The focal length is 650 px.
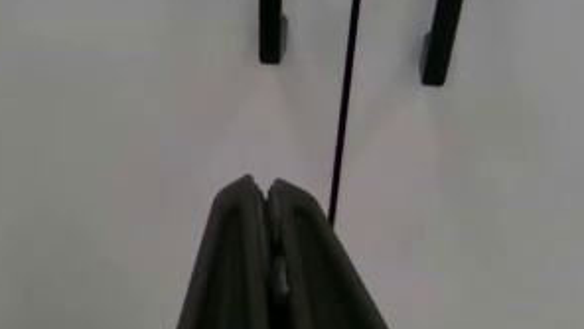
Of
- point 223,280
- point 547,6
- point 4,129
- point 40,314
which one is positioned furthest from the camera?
point 40,314

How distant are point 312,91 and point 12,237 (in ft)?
0.83

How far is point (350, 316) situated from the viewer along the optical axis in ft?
0.29

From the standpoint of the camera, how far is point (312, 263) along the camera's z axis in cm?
9.8

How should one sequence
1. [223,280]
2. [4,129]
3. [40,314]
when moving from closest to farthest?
[223,280], [4,129], [40,314]

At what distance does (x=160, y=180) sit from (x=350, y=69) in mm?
143

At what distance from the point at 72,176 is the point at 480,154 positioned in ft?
0.83

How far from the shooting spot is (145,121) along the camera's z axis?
386 mm

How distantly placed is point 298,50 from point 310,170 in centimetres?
7.8

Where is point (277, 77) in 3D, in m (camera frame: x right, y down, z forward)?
(-0.009, -0.046, 0.360)

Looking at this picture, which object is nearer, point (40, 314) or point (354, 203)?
point (354, 203)

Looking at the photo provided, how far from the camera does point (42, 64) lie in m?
0.37

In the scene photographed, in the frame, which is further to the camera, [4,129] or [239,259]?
[4,129]

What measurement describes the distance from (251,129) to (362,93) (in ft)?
0.23

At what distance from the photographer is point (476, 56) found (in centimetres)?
33.4

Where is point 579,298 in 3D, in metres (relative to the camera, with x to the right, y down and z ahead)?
(0.178, 0.085, 0.418)

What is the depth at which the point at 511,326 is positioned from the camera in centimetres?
44.0

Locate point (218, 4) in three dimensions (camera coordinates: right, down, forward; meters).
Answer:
(-0.039, -0.082, 0.340)

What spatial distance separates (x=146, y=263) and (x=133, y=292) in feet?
0.12

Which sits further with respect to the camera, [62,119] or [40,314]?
[40,314]

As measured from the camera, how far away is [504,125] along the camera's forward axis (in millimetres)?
353

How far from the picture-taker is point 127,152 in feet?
1.31

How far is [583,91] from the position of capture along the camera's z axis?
33.8 centimetres
